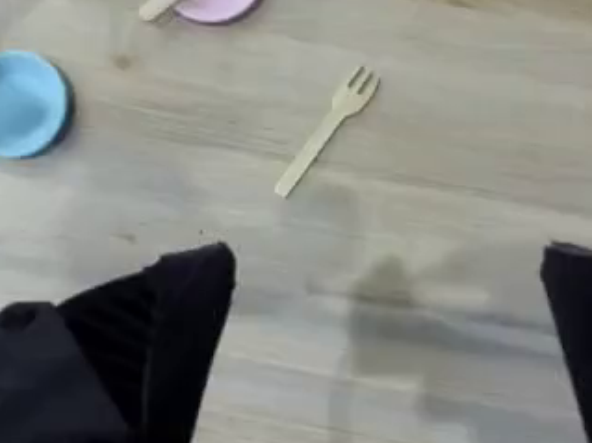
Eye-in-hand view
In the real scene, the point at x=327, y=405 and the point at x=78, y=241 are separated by 21.5 centimeters, point to point.
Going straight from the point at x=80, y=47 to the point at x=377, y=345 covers 31.0 centimeters.
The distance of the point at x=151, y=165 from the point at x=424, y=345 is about 23.7 centimeters.
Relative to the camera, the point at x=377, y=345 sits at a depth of 47.9 centimeters.
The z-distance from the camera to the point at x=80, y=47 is 52.7 centimeters.
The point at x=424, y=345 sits 47.4 centimeters from the camera.
